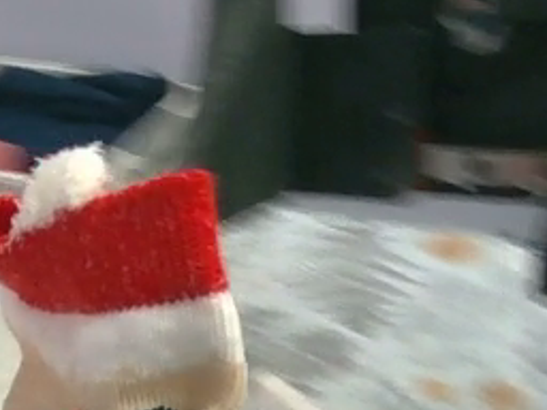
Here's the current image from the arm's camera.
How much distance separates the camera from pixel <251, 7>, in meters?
Approximately 0.258 m.

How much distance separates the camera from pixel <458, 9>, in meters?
Approximately 0.271 m.

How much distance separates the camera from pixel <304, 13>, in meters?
Approximately 0.792 m.

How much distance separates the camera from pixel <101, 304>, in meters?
Approximately 0.113 m.

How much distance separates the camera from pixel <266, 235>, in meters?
Approximately 0.735 m.

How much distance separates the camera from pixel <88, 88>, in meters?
Approximately 0.791 m.

